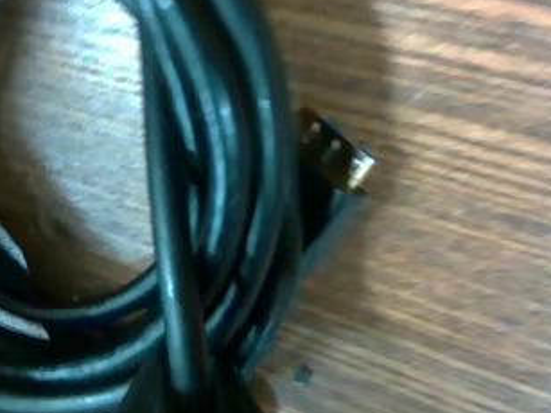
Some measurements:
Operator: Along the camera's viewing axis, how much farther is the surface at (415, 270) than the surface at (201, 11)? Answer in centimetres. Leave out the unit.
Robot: 2.1
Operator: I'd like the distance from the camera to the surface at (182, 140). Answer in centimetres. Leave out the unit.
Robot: 8.8
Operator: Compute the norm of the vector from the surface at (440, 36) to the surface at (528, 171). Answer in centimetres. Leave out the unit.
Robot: 2.4
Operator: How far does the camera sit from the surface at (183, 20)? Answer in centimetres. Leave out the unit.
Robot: 8.1
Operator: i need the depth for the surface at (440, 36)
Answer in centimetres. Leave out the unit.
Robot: 9.1
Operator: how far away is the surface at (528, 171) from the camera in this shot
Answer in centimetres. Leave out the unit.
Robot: 9.4
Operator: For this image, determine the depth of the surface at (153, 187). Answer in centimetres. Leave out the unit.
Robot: 8.6
